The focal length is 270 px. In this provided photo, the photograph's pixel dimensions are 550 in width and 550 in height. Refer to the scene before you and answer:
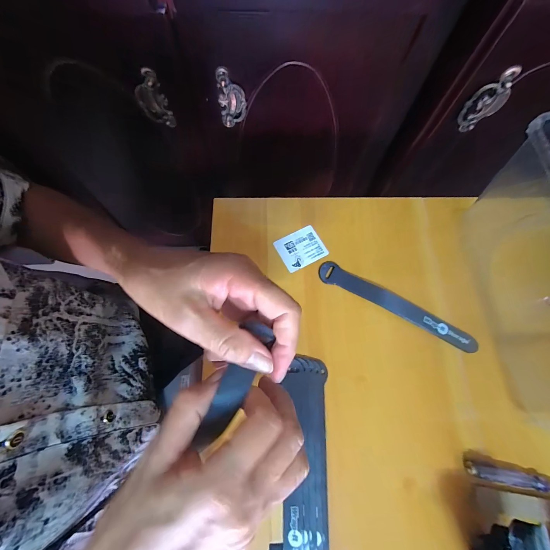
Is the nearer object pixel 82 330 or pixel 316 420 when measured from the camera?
pixel 82 330

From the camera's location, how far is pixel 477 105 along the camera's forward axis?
38.2cm

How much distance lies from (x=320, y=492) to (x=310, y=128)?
1.641 feet

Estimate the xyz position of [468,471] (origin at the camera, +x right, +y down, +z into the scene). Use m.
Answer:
(0.196, 0.200, 0.275)

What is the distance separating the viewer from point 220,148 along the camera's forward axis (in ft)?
1.653

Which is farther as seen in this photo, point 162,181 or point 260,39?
point 162,181

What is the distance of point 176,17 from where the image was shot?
316mm

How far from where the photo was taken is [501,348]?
0.336 meters

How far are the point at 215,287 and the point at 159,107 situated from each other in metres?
0.394

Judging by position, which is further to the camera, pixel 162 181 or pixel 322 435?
pixel 162 181

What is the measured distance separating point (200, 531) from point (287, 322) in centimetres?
11.1

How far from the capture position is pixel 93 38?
32.8cm

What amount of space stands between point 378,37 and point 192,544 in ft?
1.699

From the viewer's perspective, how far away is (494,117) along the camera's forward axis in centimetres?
39.5

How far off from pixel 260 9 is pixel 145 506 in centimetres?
45.6

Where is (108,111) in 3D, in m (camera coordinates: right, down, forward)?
(-0.266, -0.261, 0.433)

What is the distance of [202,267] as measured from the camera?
0.163m

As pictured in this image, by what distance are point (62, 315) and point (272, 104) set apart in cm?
39.8

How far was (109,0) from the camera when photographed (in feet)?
0.966

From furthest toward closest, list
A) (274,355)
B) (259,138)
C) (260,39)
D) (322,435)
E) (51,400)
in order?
(259,138)
(260,39)
(322,435)
(51,400)
(274,355)

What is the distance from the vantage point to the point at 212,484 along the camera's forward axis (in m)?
0.135

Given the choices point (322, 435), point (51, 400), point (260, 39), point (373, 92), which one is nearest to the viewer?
point (51, 400)

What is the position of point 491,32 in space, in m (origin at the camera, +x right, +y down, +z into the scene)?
(0.248, -0.278, 0.311)
